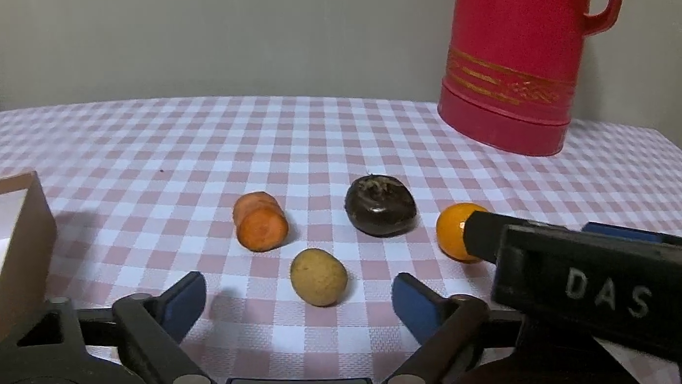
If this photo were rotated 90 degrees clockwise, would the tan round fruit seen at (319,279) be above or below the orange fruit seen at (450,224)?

above

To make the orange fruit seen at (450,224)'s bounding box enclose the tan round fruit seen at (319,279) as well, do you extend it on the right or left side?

left

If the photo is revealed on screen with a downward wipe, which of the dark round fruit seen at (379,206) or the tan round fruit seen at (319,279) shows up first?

the dark round fruit

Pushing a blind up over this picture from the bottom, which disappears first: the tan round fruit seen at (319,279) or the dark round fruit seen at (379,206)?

the tan round fruit

